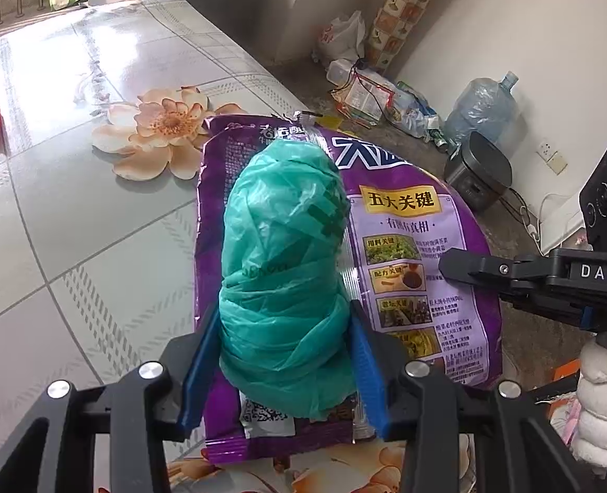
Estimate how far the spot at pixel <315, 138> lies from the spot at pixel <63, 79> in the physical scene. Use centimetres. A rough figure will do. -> 21 centimetres
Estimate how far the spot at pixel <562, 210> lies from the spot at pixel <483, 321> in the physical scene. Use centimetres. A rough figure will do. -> 159 centimetres
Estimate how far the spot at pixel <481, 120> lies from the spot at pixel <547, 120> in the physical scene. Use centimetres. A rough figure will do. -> 41 centimetres
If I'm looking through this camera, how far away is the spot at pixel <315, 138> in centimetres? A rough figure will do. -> 20 centimetres
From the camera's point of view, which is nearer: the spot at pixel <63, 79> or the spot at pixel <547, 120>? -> the spot at pixel <63, 79>
